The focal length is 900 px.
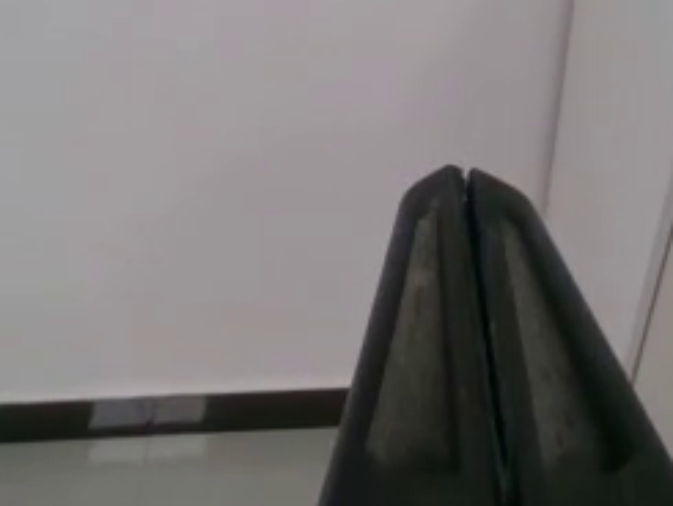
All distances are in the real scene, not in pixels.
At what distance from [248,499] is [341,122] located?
542 mm

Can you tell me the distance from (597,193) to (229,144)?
1.239ft

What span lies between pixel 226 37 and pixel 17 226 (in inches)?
13.35

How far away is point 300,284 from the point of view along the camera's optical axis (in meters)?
1.084

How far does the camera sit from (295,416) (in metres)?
1.242

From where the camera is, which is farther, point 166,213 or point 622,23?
point 166,213

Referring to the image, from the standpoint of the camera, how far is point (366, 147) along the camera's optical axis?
944mm

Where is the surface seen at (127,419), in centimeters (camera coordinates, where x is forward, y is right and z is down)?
(124.1, -28.0, 22.5)

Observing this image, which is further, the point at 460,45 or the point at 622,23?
the point at 460,45

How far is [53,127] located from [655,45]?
1.929ft

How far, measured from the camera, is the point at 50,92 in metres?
0.885

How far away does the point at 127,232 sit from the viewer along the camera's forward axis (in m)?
1.018

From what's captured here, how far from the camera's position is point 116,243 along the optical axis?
1027 mm

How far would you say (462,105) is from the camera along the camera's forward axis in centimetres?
91.2

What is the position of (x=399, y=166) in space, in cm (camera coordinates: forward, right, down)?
(95.8, 7.0, -9.2)

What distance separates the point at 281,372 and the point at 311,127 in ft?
1.310

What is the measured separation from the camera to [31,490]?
47.85 inches

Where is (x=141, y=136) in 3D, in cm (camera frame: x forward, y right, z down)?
(92.4, -19.5, -11.8)

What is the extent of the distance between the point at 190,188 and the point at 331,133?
16.6 centimetres

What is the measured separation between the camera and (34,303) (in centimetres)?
109.1
